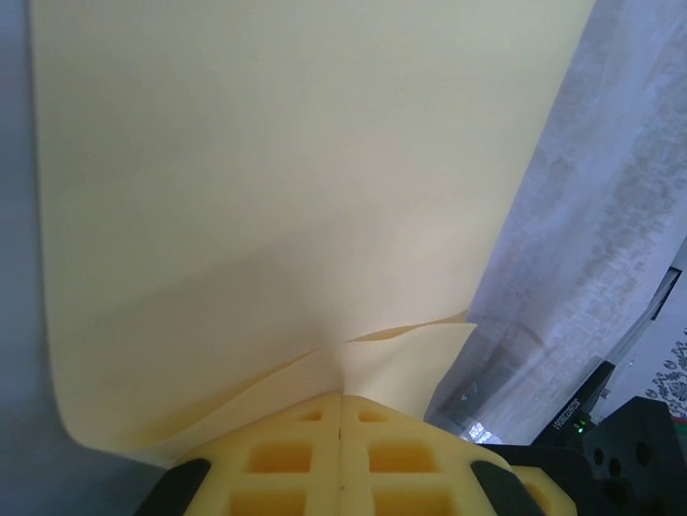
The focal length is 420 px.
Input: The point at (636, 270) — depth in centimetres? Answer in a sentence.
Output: I'd estimate 29.8 centimeters.
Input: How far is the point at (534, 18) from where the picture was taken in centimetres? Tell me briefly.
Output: Roughly 7.9 centimeters from the viewpoint.
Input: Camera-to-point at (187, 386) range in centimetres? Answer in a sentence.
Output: It's 6.4 centimeters away.
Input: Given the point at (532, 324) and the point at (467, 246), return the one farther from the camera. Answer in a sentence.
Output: The point at (532, 324) is the more distant one.
